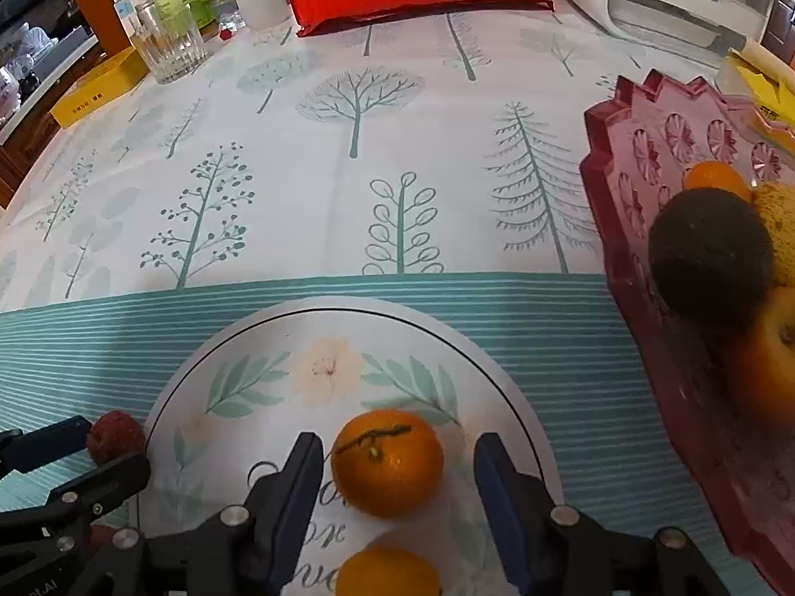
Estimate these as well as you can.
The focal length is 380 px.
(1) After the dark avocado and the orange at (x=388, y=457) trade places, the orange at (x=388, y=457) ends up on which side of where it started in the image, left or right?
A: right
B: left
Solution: A: right
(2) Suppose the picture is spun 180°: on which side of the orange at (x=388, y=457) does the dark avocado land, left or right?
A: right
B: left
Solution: B: left
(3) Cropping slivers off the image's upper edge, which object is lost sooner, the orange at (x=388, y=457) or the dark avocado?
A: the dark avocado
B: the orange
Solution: A: the dark avocado
